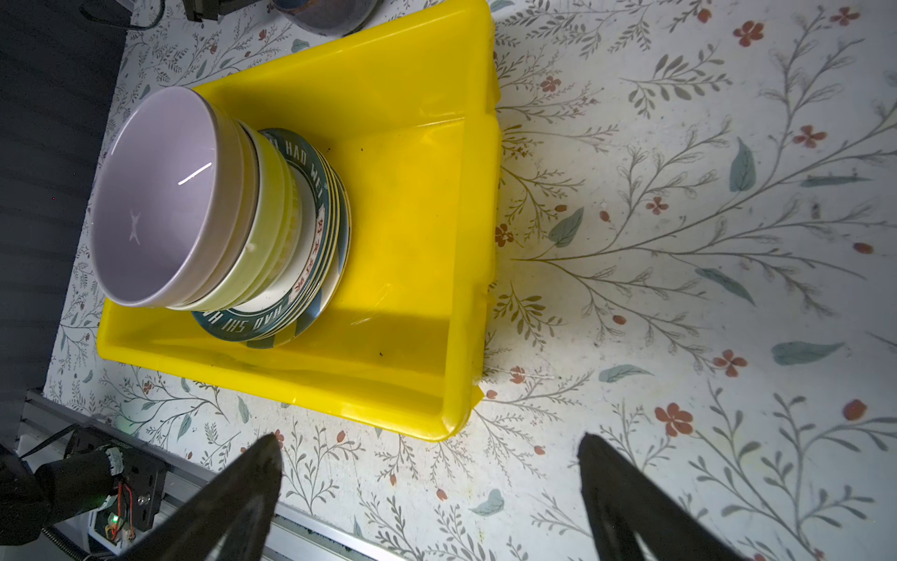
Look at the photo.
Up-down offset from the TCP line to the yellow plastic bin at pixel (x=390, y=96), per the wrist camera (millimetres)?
up: 93
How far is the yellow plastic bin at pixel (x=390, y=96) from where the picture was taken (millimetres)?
263
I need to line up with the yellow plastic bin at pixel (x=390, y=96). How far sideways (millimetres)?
left: 32
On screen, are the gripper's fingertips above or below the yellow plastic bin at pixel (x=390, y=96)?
below
